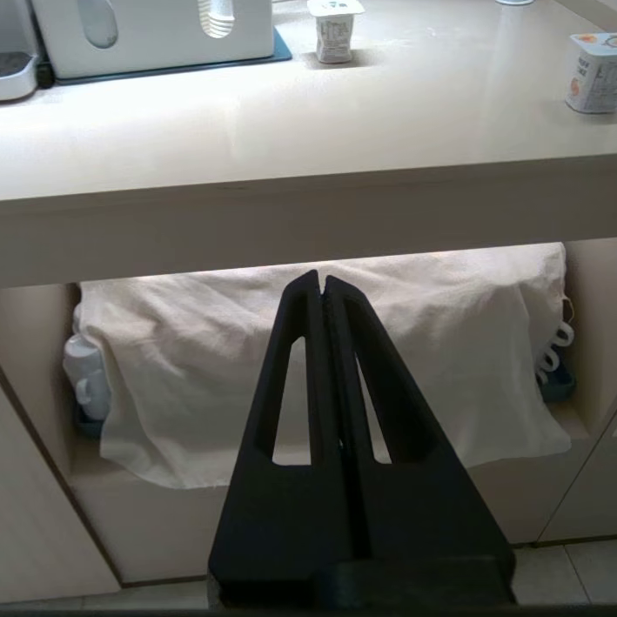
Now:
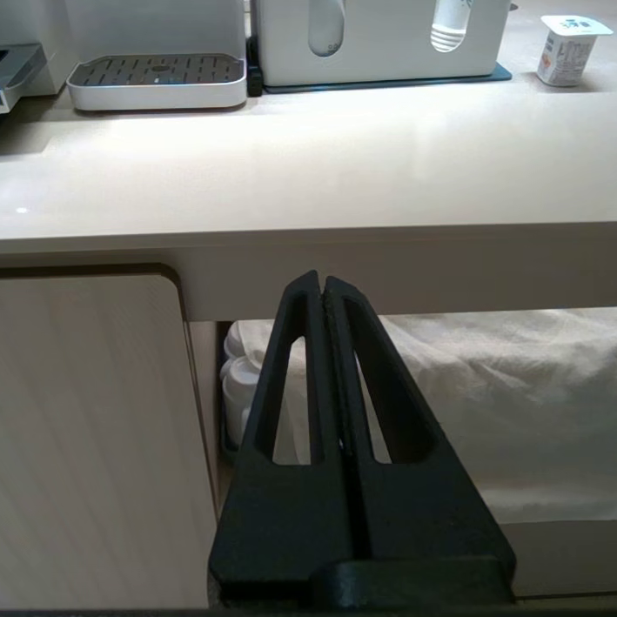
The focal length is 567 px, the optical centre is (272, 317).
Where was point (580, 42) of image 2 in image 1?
[336, 21]
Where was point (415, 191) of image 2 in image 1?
[140, 162]
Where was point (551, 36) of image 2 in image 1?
[314, 17]
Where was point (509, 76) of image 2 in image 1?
[290, 56]
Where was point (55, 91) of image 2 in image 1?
out of view
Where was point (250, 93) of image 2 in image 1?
[39, 85]
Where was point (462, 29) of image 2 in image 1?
[231, 15]
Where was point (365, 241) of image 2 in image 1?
[81, 208]
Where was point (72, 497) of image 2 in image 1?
out of view
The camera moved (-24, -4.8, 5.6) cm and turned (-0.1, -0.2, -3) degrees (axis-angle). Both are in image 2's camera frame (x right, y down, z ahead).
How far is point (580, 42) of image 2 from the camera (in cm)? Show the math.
In image 1: (336, 21)
Lens distortion: small
With the camera's turn undone = (336, 21) rotated by (0.1, 0.2, 3) degrees = (354, 23)
Disparity in x = 354 - 580 = -226 px
Pixels from centre = 354 - 272 = 82 px
Depth = (focal length * move right - pixels from centre * move ahead) / disparity = (567 * (-24) - 82 * 5.6) / (-226) = (-13608 - 459.2) / (-226) = -14067.2 / (-226) = 62.2 cm
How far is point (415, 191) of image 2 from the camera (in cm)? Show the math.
In image 1: (140, 162)
Lens distortion: small
With the camera's turn undone = (140, 162) rotated by (0.1, 0.2, 3) degrees = (150, 154)
Disparity in x = 150 - 415 = -265 px
Pixels from centre = 150 - 272 = -122 px
Depth = (focal length * move right - pixels from centre * move ahead) / disparity = (567 * (-24) - (-122) * 5.6) / (-265) = (-13608 - (-683.2)) / (-265) = -12924.8 / (-265) = 48.8 cm
